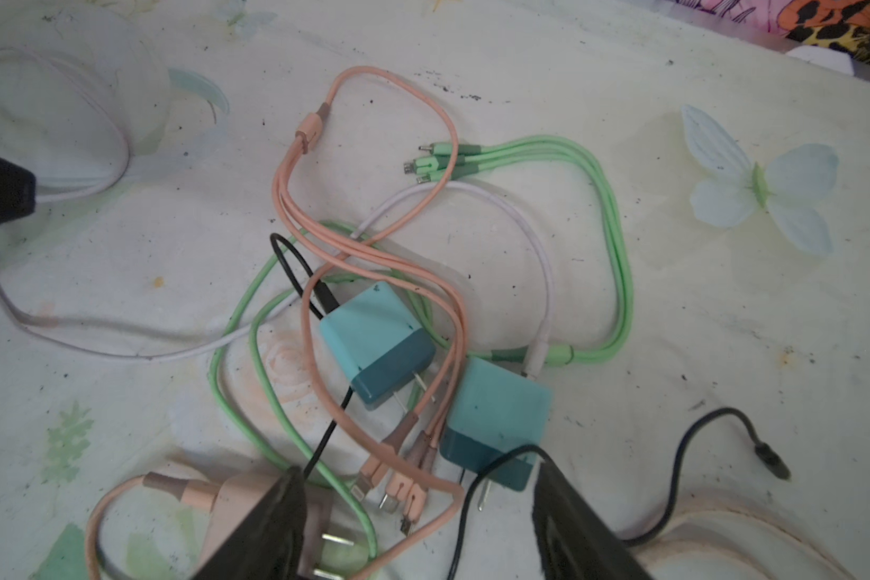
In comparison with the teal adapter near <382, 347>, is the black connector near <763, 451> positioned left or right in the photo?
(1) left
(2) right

(2) right

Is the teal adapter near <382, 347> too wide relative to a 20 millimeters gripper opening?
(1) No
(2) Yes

(2) Yes

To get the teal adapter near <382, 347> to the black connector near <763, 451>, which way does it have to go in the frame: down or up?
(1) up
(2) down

(2) down

